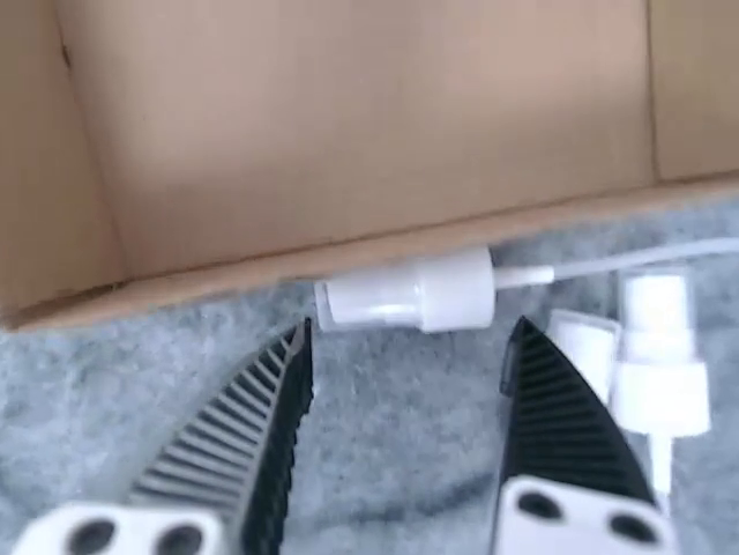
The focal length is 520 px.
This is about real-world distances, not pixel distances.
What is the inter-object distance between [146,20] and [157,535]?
139 millimetres

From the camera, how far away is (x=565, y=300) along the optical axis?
0.158 metres

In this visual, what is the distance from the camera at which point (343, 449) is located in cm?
15.8

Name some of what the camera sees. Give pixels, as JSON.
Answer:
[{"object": "cardboard box", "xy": [345, 249]}]

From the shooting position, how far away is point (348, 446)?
0.518 ft

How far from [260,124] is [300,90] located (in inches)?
0.62

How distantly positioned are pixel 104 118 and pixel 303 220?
65 millimetres

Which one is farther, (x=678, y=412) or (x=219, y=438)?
(x=678, y=412)

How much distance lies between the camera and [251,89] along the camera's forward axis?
156 millimetres

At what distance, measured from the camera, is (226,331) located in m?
0.152

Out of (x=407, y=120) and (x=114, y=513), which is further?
(x=407, y=120)

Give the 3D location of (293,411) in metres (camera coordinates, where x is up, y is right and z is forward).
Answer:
(-0.029, -0.014, 0.113)

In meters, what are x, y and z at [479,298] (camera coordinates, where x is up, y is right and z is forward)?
(-0.006, 0.031, 0.134)

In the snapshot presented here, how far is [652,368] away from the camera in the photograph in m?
0.142

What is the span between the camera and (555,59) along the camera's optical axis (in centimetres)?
16.0

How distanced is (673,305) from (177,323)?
0.141 metres

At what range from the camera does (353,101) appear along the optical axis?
0.159 m
